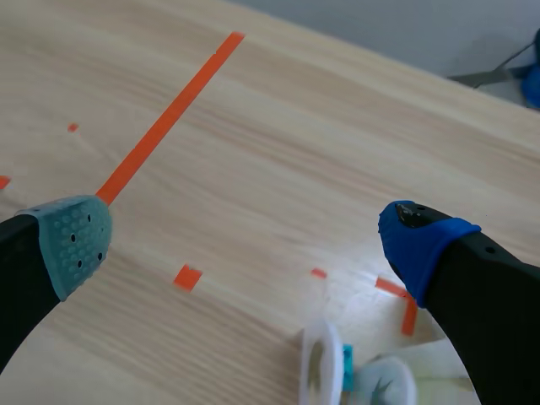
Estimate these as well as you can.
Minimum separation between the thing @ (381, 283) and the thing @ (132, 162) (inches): 10
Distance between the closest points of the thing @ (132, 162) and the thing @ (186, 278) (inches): 4
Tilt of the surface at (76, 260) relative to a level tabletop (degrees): 81
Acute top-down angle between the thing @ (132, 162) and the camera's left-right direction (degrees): 65
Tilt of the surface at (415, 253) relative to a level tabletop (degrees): 83
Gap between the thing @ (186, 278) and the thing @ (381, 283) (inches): 6
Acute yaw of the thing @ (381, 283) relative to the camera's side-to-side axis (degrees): 22
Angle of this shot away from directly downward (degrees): 27
